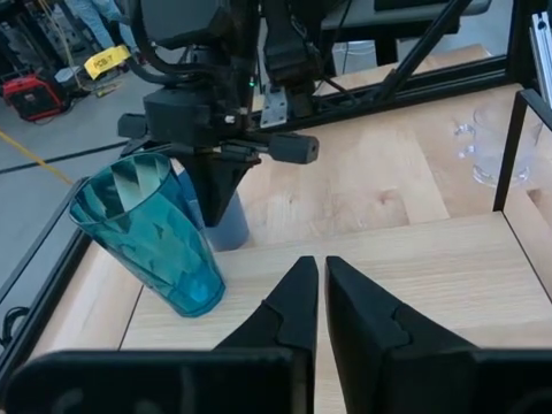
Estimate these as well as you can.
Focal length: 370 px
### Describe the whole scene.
A wooden work surface with a black frame around it is seen from above a pair of black gripper fingers. Another black robot arm reaches in at a tilted teal tumbler, with a blue cup behind it and a clear mug off to the right. Beyond the surface is a grey floor with cables and some red and black equipment.

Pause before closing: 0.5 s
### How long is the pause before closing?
The pause before closing is 0.5 s.

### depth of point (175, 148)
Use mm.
328 millimetres or so.

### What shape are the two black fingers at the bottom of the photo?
They are angular and taper towards their tips.

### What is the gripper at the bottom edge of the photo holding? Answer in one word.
Nothing

